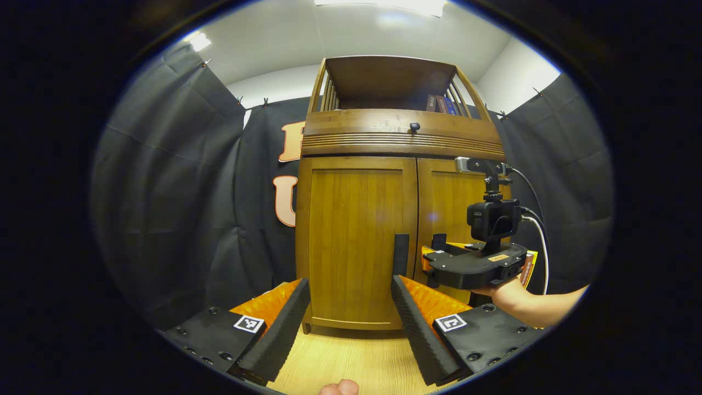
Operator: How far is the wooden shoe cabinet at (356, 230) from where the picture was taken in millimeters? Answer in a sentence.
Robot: From the lens, the wooden shoe cabinet at (356, 230) is about 385 millimeters away.
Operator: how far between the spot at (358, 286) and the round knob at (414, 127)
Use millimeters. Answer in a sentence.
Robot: A straight line from the spot at (358, 286) to the round knob at (414, 127) would be 458 millimeters long.
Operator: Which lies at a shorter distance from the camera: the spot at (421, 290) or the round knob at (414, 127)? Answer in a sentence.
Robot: Out of the spot at (421, 290) and the round knob at (414, 127), closest to the camera is the spot at (421, 290).
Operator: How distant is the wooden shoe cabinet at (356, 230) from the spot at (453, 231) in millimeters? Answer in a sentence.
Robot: As the crow flies, the spot at (453, 231) to the wooden shoe cabinet at (356, 230) is 229 millimeters.
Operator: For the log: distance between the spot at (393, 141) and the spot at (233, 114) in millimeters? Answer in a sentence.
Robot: Going straight from the spot at (393, 141) to the spot at (233, 114) covers 1149 millimeters.
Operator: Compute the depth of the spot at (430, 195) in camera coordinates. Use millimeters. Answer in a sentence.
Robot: By my estimate, the spot at (430, 195) is 368 millimeters from the camera.
